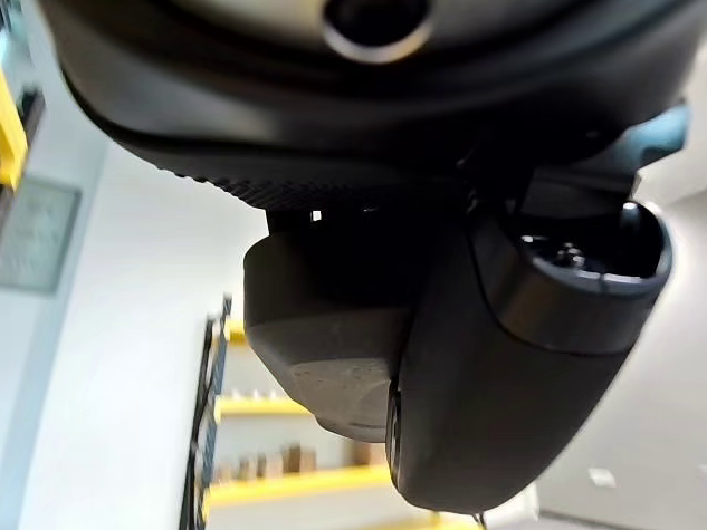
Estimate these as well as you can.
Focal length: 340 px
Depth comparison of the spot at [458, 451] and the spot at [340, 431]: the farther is the spot at [340, 431].
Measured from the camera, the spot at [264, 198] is 77 millimeters away.
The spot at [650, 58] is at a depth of 45 millimeters.
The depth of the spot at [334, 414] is 121 millimeters.
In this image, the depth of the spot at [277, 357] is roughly 112 millimeters.
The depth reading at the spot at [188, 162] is 64 millimeters.
